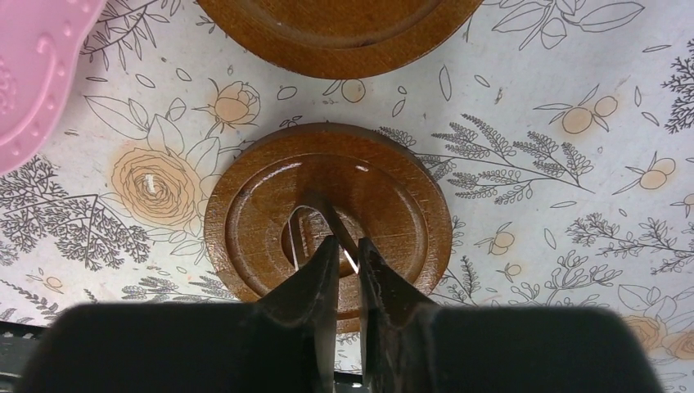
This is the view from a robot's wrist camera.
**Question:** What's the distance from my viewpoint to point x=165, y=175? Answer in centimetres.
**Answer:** About 15.4cm.

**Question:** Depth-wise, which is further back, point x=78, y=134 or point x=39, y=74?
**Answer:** Point x=78, y=134, I'd say.

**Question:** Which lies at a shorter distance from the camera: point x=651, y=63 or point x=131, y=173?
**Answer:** Point x=651, y=63 is closest.

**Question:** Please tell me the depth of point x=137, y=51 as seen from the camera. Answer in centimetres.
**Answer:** Somewhere near 13.0cm.

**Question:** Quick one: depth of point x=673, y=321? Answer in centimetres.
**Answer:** Roughly 19.0cm from the viewpoint.

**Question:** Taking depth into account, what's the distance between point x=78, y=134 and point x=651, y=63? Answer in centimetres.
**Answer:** Around 22.5cm, point to point.

